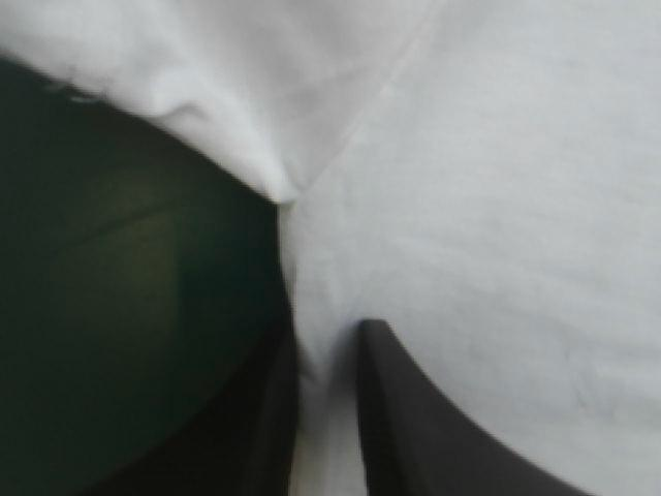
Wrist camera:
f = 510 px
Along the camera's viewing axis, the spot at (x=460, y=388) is 0.122 m out.
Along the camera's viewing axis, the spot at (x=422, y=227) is 0.113 m out.
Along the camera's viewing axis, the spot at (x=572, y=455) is 0.124 m out.
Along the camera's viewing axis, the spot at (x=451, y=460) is 0.066 m out.
